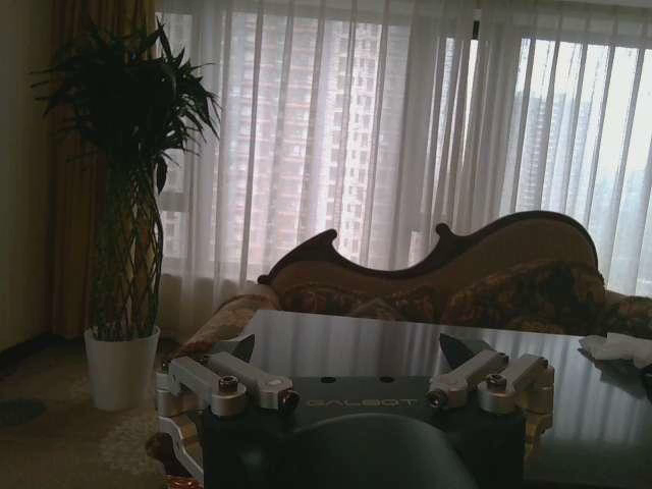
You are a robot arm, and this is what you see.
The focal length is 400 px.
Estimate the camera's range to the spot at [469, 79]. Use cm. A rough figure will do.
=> Its depth is about 249 cm.
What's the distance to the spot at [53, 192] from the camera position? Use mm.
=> That's 2362 mm.
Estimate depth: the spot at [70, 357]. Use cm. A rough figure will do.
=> It's about 233 cm away.
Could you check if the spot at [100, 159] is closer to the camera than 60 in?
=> No.
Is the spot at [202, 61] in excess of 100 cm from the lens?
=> Yes.
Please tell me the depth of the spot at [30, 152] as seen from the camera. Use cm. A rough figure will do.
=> The depth is 220 cm.
